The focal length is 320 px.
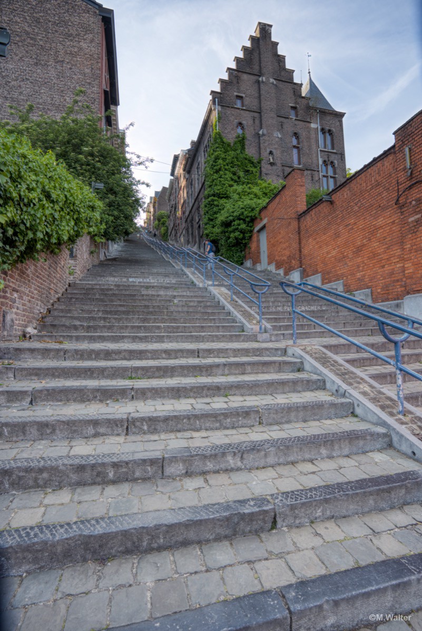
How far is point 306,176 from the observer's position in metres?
24.2

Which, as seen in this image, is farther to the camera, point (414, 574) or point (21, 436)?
point (21, 436)

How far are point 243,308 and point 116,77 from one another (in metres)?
25.1

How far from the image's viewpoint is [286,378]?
414cm

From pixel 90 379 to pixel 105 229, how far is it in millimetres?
10348

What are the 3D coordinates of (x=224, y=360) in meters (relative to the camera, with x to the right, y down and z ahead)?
(0.21, 0.68, 4.81)

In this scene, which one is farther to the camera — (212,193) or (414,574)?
(212,193)

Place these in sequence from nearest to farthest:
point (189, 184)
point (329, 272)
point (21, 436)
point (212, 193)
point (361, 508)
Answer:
1. point (361, 508)
2. point (21, 436)
3. point (329, 272)
4. point (212, 193)
5. point (189, 184)

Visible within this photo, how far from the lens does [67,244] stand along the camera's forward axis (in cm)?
742

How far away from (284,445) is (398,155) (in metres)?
7.46

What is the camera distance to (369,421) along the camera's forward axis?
3424 mm

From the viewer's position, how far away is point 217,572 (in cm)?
186

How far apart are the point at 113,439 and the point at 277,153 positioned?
24106 mm

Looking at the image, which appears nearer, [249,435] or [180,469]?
[180,469]

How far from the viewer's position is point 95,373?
161 inches

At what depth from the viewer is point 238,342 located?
6043 mm

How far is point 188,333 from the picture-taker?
6.20 meters

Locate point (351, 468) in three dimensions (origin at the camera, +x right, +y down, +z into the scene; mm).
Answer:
(1206, 1322, 2746)

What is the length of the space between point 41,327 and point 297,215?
31.1 feet

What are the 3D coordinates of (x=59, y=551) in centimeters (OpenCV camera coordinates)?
(-90, 141, 190)

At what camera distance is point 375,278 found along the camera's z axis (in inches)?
316

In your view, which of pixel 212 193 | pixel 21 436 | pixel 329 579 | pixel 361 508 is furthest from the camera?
pixel 212 193

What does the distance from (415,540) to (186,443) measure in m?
1.79
